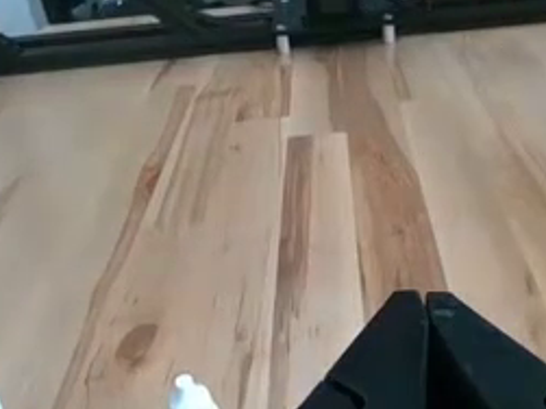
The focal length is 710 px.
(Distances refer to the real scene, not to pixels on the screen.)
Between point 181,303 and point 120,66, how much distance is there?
43.4 cm

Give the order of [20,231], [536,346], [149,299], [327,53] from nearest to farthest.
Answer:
1. [536,346]
2. [149,299]
3. [20,231]
4. [327,53]

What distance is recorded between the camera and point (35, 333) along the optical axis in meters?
0.385

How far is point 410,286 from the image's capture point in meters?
0.363

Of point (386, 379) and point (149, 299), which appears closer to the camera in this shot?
point (386, 379)

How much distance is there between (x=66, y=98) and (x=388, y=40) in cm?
32.0

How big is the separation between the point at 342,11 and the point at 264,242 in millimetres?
370

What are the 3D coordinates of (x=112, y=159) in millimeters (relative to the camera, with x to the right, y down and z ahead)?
(-120, -34, 555)

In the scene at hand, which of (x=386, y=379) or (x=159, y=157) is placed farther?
(x=159, y=157)

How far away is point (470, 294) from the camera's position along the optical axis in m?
0.352

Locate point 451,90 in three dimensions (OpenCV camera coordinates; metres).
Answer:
(0.154, -0.098, 0.592)

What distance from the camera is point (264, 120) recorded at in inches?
23.04

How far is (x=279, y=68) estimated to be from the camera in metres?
0.691

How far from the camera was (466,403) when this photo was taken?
0.238ft

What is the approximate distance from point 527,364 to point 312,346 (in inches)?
10.53

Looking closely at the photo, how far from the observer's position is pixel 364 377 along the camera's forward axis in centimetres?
7.3

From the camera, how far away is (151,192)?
0.498m

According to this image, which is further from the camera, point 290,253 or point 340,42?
point 340,42

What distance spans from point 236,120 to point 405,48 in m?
0.216

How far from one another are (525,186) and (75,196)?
0.306 metres

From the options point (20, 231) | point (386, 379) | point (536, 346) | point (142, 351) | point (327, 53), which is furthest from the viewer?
point (327, 53)

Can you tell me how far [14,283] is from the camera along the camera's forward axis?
0.427 metres

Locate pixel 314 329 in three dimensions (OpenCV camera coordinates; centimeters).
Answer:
(2.1, 6.1, 34.7)
